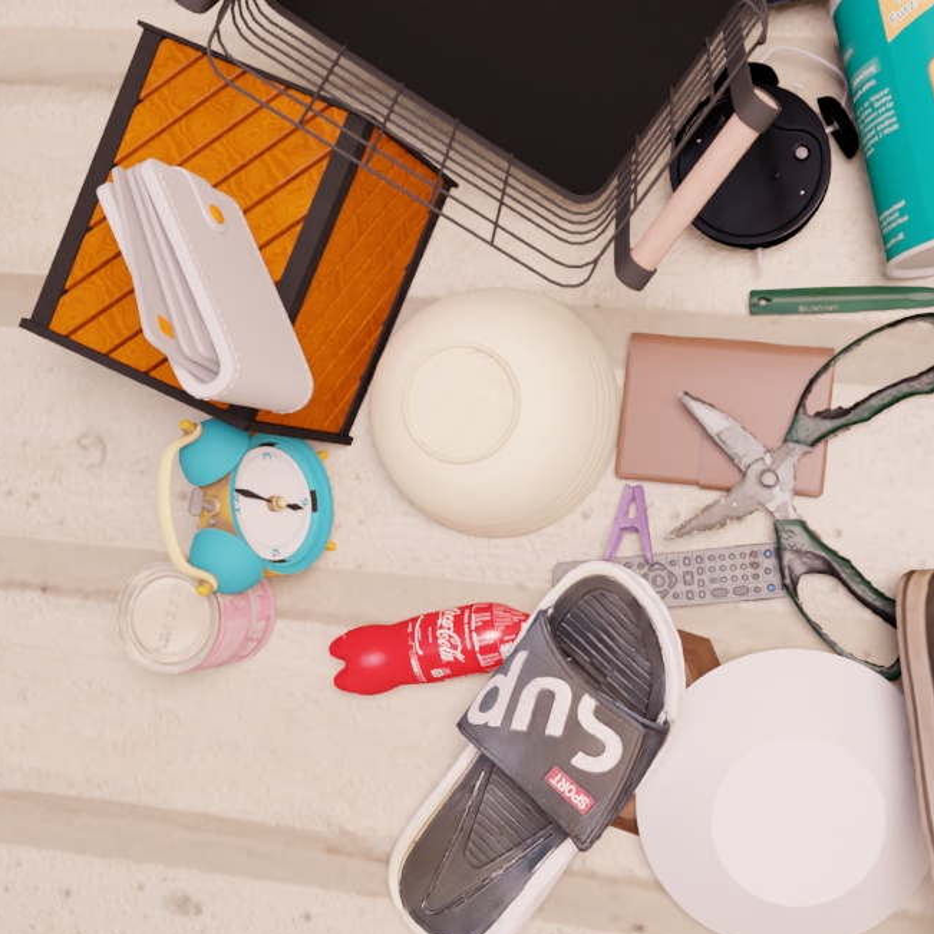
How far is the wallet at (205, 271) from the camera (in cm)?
60.9
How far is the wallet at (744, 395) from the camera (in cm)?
75.7
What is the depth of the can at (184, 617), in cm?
78.5
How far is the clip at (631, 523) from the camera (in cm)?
76.2
